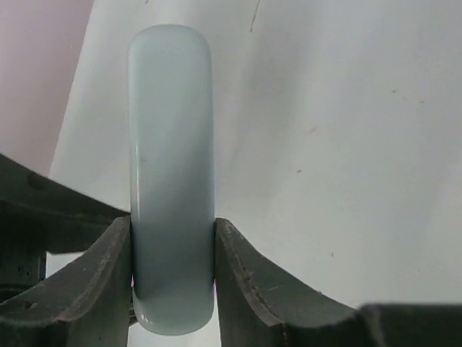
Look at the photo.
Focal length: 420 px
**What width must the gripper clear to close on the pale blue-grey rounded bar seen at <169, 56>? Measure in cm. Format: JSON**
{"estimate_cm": 2.7}

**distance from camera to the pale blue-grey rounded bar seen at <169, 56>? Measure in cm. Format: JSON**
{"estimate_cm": 13.7}

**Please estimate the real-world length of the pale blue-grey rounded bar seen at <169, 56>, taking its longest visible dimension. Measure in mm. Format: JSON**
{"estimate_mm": 103}

